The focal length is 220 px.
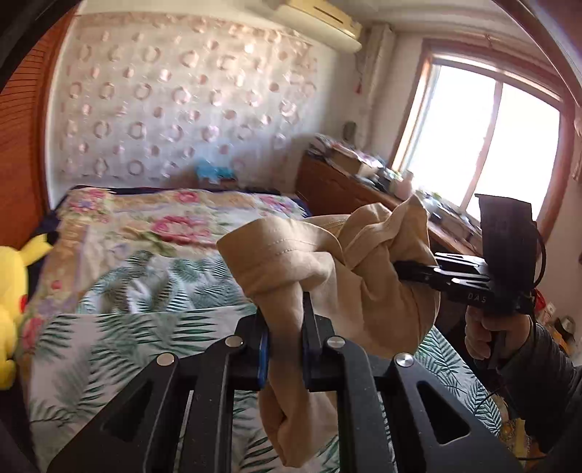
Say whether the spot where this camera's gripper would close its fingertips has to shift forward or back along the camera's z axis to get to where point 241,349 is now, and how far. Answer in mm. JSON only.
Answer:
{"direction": "back", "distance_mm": 58}

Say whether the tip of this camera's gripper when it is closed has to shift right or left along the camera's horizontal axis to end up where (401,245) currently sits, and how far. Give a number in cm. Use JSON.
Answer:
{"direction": "right", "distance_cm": 9.7}

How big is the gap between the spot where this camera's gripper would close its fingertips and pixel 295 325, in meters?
0.040

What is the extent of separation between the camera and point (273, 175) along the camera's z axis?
6.744ft

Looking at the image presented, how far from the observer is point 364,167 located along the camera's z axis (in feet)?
5.101

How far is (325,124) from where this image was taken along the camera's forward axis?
198.3 centimetres

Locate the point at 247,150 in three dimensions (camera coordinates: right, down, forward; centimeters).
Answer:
(-33.2, -82.0, 180.7)

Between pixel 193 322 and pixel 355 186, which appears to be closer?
pixel 193 322

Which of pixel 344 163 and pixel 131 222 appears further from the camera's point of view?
pixel 344 163

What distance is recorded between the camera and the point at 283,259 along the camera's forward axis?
9.7 centimetres

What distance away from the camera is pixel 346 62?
163.0 cm

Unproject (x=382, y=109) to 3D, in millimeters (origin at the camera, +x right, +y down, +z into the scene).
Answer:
(872, -1214, 1616)

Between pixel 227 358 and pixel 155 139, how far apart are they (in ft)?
6.103

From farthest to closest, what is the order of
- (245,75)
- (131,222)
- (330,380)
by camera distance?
1. (245,75)
2. (131,222)
3. (330,380)

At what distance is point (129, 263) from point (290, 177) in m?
1.798

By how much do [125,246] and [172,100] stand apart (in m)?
1.282

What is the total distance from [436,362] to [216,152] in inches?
75.44

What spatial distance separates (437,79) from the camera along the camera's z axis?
1.153 metres

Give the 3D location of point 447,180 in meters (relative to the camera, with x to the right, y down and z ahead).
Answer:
(1.246, -0.496, 1.344)

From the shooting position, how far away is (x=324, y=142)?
71.26 inches

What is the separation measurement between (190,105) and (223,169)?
63.1 centimetres

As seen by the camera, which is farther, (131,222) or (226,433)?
(131,222)

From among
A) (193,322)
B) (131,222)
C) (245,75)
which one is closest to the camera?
(193,322)

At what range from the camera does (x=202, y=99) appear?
1.391 metres

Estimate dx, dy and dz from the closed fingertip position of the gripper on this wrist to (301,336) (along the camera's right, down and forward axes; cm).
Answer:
(0.7, 0.3, -4.3)

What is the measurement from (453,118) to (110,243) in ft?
7.427

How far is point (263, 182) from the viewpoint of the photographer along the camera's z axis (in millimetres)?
2039
